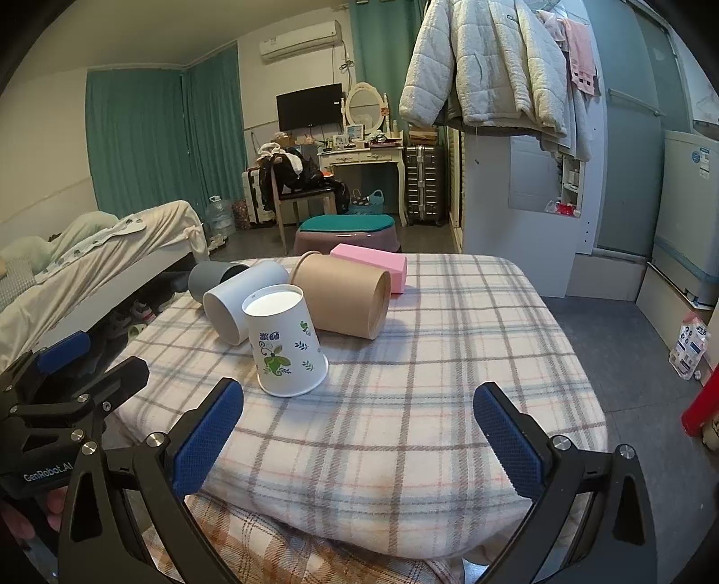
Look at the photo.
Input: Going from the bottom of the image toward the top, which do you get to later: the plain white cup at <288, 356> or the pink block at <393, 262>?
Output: the pink block
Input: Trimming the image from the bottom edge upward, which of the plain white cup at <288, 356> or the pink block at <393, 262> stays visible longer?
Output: the pink block
